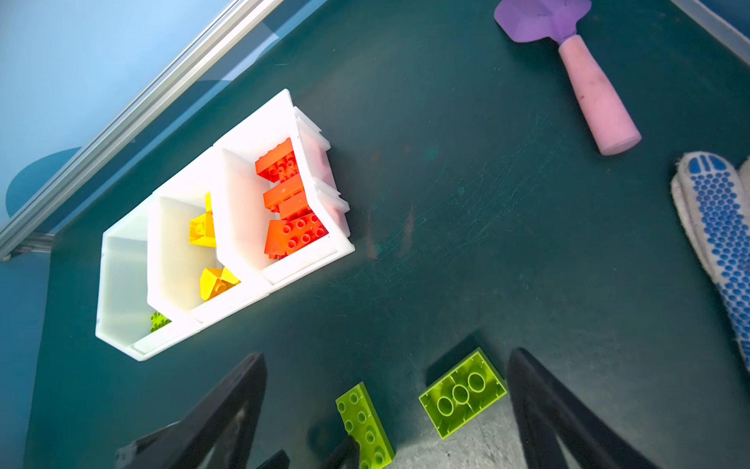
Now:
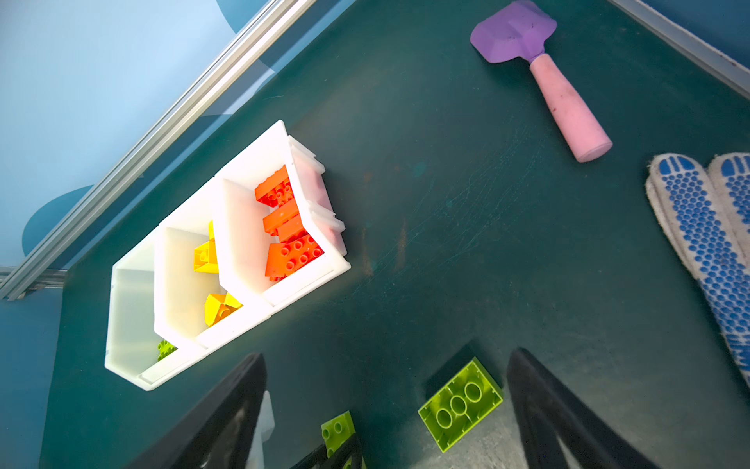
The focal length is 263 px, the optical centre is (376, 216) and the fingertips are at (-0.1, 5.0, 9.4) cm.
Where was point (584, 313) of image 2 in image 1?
[594, 311]
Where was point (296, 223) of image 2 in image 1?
[299, 201]
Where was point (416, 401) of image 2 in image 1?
[416, 387]
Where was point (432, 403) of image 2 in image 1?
[433, 391]
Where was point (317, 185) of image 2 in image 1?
[322, 161]
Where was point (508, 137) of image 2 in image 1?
[528, 123]
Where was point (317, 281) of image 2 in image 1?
[319, 261]
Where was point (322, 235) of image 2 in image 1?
[327, 215]
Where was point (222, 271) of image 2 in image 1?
[219, 246]
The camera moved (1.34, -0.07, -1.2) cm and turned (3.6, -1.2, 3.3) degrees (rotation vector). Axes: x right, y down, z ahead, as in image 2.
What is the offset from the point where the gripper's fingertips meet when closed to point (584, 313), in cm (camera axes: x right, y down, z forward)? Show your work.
Same point in image 1: (594, 311)
Lens distortion: small
Corrected for the turn = (594, 311) rotated by (-3.6, 1.2, -3.3) degrees = (615, 319)
Parallax in x = 615 - 584 = 31 px
Pixels from centre = 615 - 376 = 239 px
Depth = (focal length · move right - pixels from centre · move ahead) / parallax = (263 · 1.34 - 239 · (-1.2)) / 31 = (352.42 - (-286.8)) / 31 = 639.22 / 31 = 20.6 cm
Right of the camera ≈ 16.3 cm
Down from the camera ≈ 7.2 cm
From the fingertips = (right, down, depth) - fingertips = (16.3, 7.2, 20.6) - (-0.1, 5.0, 9.4) = (16.4, 2.2, 11.2) cm
Between the fingers? no
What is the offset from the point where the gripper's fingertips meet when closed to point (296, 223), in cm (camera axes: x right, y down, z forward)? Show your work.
Same point in image 1: (299, 201)
Lens distortion: small
Corrected for the turn = (299, 201) rotated by (-3.6, 1.2, -3.3) degrees = (305, 222)
Parallax in x = 305 - 296 = 9 px, too small to triangulate
Depth by eye ≈ 32.2 cm
Right of the camera = (x - centre x) · depth / focal length = (296 - 376) · 32.2 / 263 = -9.8 cm
Down from the camera = (y - centre y) · depth / focal length = (223 - 216) · 32.2 / 263 = 0.9 cm
From the fingertips = (right, down, depth) - fingertips = (-9.8, 0.9, 32.2) - (-0.1, 5.0, 9.4) = (-9.7, -4.1, 22.8) cm
Between the fingers? no
